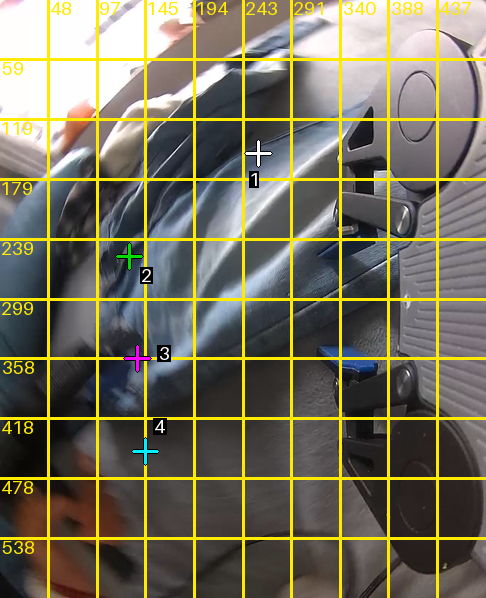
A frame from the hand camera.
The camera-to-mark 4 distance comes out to 8.4 inches.
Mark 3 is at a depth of 9.6 inches.
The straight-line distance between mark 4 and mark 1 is 11.6 inches.
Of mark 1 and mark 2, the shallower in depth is mark 1.
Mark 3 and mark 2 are 5.1 inches apart.
